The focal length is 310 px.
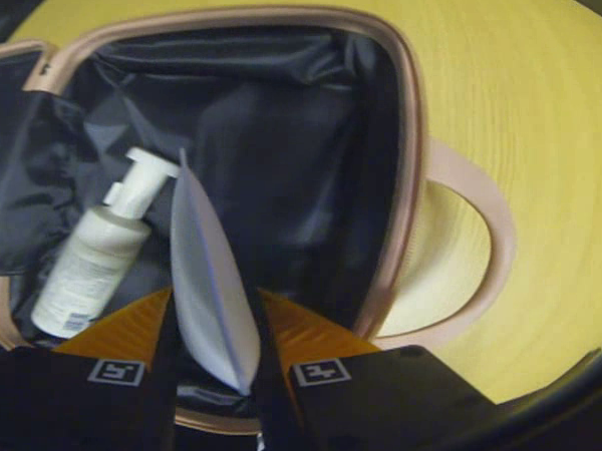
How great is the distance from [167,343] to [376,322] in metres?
0.099

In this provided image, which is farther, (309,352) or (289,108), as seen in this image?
(289,108)

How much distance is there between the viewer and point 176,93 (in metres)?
0.195

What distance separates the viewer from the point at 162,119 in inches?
7.76

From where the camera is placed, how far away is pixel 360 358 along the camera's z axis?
0.086 meters

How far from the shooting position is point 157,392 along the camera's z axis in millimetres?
63

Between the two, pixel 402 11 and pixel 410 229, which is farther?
pixel 402 11

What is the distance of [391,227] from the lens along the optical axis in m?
0.142

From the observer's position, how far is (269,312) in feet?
0.424

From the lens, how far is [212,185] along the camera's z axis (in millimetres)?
200

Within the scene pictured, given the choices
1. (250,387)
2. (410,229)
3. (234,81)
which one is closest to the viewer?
(250,387)

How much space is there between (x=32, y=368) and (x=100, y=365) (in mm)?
22

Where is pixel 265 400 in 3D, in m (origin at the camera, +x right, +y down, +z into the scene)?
(-0.005, 0.058, 0.074)

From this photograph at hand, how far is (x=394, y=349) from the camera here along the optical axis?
8.8cm

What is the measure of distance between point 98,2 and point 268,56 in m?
0.312

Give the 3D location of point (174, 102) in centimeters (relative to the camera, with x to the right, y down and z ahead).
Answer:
(-9.1, -10.5, 19.6)

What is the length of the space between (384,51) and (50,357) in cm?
22.1

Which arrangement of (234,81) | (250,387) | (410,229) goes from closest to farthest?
(250,387) < (410,229) < (234,81)

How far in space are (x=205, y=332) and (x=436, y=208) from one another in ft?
0.579

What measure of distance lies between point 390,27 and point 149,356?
0.688 feet

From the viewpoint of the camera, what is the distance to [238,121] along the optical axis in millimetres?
197

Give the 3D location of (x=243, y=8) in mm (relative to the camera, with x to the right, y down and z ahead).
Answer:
(-24, -157, 144)

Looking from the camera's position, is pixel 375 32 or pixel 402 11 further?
pixel 402 11
